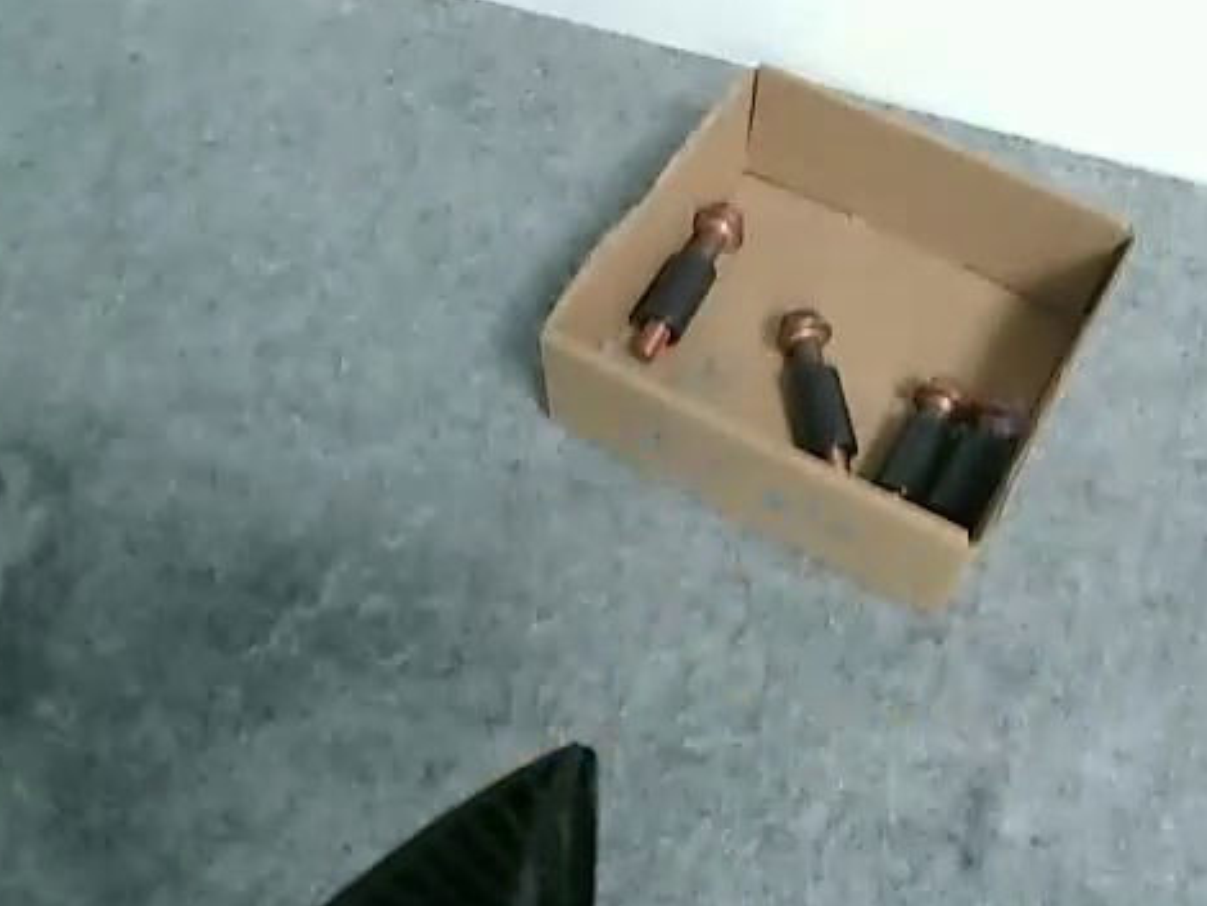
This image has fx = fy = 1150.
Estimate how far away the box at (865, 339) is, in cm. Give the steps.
True size ≈ 15.9 cm
Edge pixels: (623, 218), (1036, 425)
Size in the image = √((1036 - 623)² + (425 - 218)²) = 462 px
Distance from the camera = focal length × true size / size in the image = 1150 × 15.9 / 462 = 39.6 cm
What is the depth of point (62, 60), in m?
0.475
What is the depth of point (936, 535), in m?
0.344
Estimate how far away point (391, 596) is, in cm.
37.7
